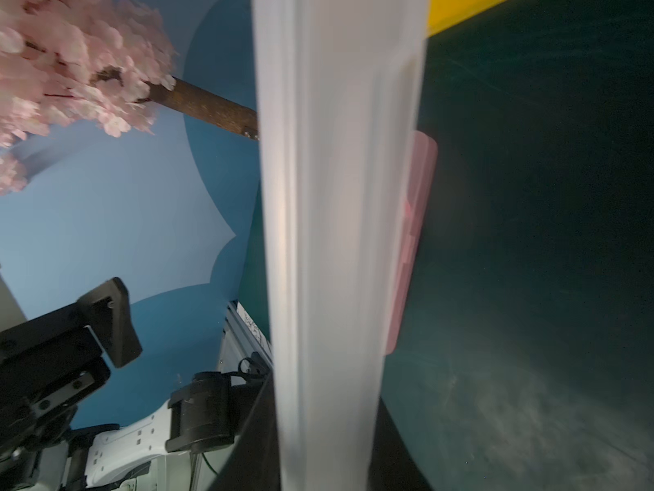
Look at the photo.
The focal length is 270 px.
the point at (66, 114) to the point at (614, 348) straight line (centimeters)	64
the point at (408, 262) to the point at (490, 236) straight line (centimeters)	7
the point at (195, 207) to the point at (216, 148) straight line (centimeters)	14
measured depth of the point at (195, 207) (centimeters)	62
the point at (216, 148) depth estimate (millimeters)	624
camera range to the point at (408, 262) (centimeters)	27
